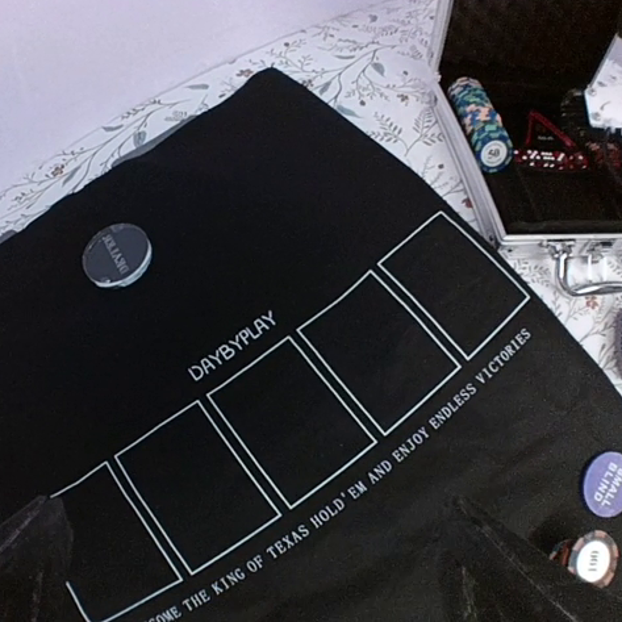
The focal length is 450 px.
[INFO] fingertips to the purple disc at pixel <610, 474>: 29.2 cm
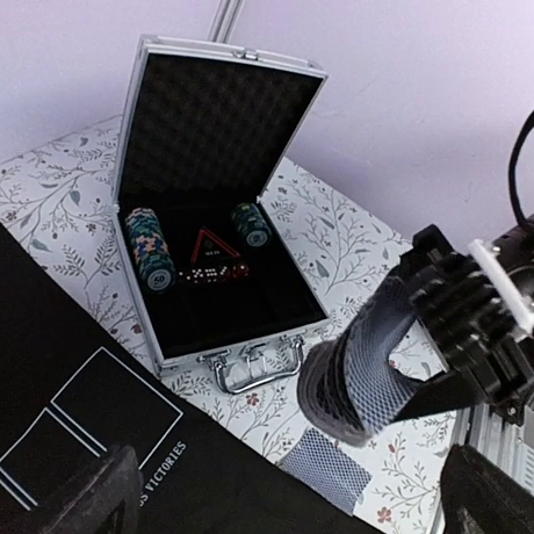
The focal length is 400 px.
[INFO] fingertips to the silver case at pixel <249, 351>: 30.8 cm
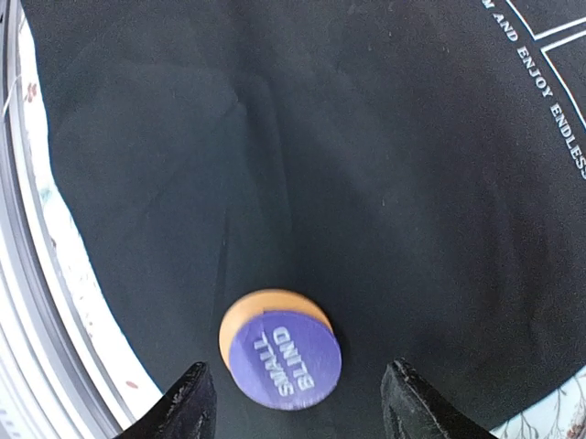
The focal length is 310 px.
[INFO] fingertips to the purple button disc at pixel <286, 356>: 1.7 cm
